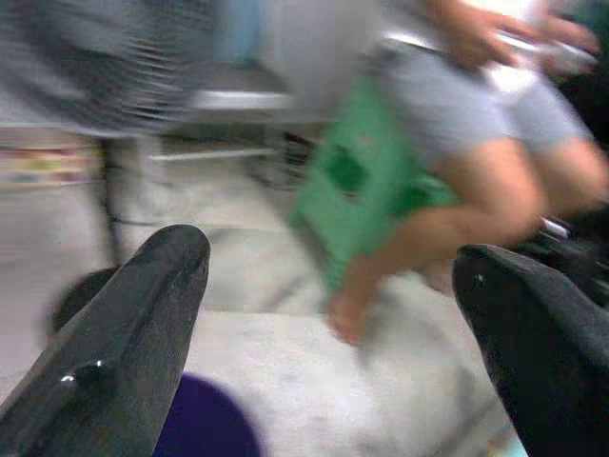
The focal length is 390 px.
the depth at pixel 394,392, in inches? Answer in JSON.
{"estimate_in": 37}
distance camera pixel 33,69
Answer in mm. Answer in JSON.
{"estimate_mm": 406}
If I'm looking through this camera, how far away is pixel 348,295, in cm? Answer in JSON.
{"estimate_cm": 96}
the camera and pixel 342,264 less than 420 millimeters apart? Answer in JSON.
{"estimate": false}
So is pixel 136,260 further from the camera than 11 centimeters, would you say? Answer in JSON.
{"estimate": false}
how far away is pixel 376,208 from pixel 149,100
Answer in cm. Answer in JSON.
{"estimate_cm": 61}
